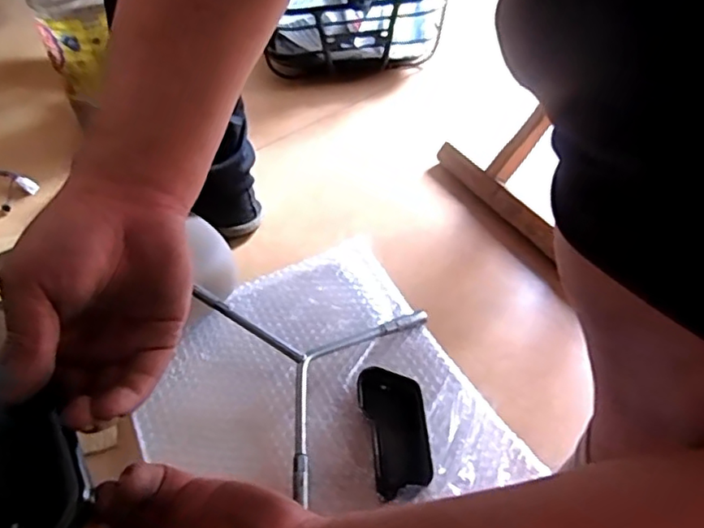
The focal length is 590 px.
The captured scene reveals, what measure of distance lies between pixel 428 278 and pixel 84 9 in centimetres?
53.4

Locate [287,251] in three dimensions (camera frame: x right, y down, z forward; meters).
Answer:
(-0.076, -0.015, 0.685)

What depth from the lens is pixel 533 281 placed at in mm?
654

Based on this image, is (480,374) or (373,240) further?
(373,240)

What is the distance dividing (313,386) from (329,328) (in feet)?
0.225

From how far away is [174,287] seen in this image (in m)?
0.336

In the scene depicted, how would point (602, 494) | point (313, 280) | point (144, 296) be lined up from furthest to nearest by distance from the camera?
point (313, 280)
point (144, 296)
point (602, 494)

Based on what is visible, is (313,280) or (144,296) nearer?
(144,296)

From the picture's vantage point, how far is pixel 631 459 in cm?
22.8

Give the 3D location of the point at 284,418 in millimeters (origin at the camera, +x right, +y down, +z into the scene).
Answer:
(-61, 140, 530)

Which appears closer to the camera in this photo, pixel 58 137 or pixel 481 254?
pixel 481 254

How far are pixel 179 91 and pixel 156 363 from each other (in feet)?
0.519

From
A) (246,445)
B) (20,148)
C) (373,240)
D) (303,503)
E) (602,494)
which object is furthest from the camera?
(20,148)

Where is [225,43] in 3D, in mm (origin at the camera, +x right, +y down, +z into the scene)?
(-75, -130, 342)

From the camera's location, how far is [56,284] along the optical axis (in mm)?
297

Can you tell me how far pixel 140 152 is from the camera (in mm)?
331

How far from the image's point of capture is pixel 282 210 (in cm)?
77.1

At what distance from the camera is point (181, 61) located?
0.334 meters

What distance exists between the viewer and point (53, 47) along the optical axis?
736 millimetres

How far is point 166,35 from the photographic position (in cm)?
32.7

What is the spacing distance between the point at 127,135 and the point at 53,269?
0.288 feet

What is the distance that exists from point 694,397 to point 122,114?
303 millimetres

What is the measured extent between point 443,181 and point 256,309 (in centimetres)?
29.9
